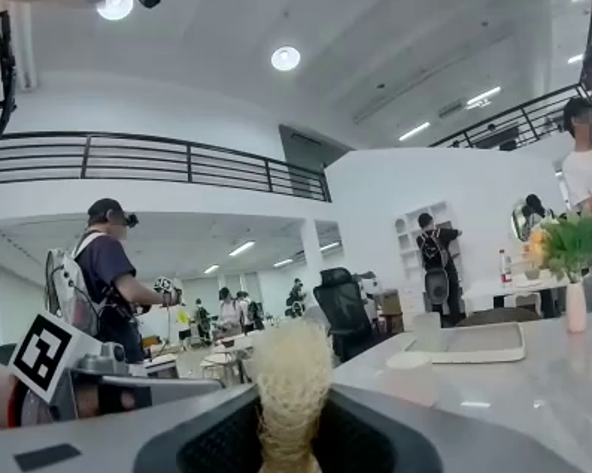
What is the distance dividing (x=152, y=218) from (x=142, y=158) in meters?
0.888

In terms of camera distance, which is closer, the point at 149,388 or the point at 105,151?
the point at 149,388

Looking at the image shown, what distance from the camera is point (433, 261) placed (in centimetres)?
267.9

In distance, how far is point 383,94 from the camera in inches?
233.27

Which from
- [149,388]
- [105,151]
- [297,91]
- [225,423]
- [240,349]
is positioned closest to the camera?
[225,423]

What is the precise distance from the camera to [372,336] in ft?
6.094

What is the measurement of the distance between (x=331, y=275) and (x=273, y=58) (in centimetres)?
392.4

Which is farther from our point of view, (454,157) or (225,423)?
(454,157)

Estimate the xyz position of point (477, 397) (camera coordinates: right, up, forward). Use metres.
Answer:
(0.337, -0.280, 0.280)

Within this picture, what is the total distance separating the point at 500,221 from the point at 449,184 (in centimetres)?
94.9

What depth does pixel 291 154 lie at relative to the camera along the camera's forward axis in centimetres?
590.8

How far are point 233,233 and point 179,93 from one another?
287.3 cm

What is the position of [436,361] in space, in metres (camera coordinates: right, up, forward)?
(0.357, -0.304, 0.460)

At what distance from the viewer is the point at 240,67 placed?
4.471m

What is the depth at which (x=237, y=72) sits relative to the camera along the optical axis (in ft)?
14.484

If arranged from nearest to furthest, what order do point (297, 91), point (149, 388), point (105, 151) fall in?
point (149, 388)
point (105, 151)
point (297, 91)

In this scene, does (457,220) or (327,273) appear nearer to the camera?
(327,273)

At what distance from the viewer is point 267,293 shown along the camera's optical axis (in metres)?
5.954

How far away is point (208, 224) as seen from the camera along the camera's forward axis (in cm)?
372.6

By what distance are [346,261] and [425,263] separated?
6.545ft

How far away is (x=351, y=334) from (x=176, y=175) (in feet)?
10.507

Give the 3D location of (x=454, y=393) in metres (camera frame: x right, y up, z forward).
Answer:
(0.315, -0.295, 0.324)

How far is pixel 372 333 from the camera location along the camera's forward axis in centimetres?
192.2
